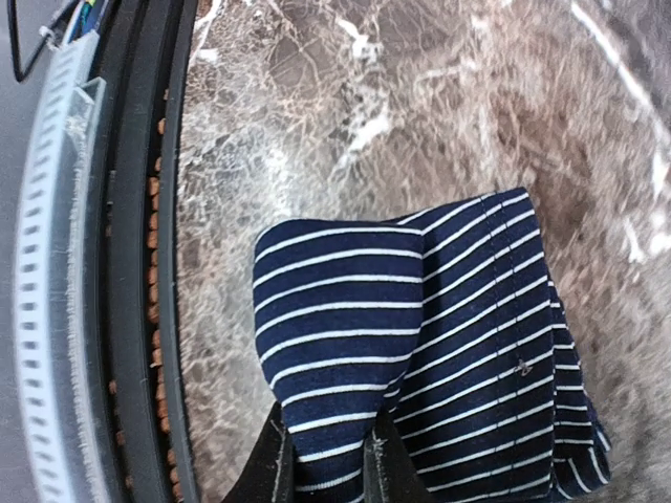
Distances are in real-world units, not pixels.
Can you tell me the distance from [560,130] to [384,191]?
0.07 metres

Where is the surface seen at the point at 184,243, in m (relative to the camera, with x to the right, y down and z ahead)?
(-0.057, -0.003, 0.137)

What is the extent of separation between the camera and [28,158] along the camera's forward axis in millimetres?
172

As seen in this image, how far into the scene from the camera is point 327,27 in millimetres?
140

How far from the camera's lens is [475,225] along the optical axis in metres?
0.10

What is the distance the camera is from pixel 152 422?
129 mm

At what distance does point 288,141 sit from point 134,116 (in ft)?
0.29

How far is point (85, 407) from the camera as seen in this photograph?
13.5 centimetres

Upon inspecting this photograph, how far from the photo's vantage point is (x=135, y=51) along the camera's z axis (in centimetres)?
16.6

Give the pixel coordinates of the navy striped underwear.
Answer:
(419, 335)

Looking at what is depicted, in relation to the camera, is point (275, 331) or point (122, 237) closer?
point (275, 331)

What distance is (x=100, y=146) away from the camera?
0.16m

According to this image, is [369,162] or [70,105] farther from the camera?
[70,105]

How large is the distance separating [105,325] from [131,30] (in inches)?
6.89

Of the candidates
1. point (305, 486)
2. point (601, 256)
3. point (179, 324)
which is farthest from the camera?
point (179, 324)

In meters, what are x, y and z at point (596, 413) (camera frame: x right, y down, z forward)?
(0.092, 0.055, 0.090)

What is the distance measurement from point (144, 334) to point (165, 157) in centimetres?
7.8

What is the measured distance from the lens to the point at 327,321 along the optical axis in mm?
77
